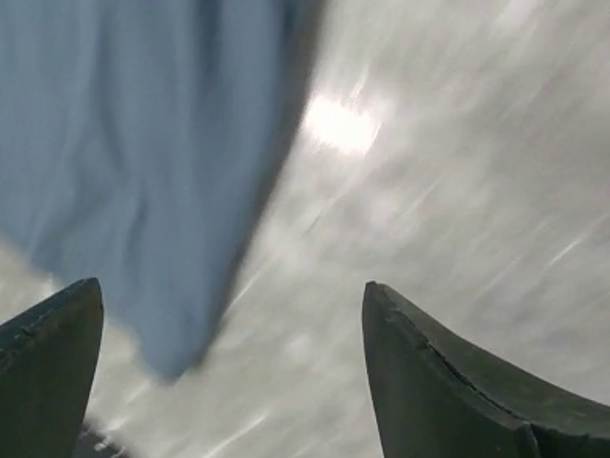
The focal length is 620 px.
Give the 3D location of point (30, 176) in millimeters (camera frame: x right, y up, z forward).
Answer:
(-146, 28, 317)

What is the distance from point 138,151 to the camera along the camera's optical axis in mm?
282

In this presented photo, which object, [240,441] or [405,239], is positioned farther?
[240,441]

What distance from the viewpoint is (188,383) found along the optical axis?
318 mm

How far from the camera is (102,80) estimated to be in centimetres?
27.7

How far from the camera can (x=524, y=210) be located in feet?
0.728

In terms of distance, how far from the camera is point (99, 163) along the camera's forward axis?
0.294 m

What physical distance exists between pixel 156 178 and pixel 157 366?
105 millimetres

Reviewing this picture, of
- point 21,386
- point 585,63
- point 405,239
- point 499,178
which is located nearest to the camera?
point 21,386

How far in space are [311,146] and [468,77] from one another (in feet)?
0.212

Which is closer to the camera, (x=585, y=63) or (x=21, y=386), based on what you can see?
(x=21, y=386)

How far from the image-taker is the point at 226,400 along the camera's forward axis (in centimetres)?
31.1

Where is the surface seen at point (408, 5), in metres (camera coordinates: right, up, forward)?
(0.035, 0.077, 0.214)

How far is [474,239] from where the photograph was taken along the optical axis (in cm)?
23.2

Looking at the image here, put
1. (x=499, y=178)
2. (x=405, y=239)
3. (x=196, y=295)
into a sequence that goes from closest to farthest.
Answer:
(x=499, y=178)
(x=405, y=239)
(x=196, y=295)

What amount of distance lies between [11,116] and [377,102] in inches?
7.72

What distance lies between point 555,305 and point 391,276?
0.060 meters

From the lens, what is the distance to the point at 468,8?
0.679 feet

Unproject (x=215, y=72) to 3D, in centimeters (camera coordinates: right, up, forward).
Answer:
(-3.7, 6.4, 25.2)

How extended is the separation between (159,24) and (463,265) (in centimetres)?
15.8

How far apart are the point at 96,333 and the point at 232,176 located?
0.134 m

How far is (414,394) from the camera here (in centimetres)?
10.4

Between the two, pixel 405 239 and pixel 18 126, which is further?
pixel 18 126
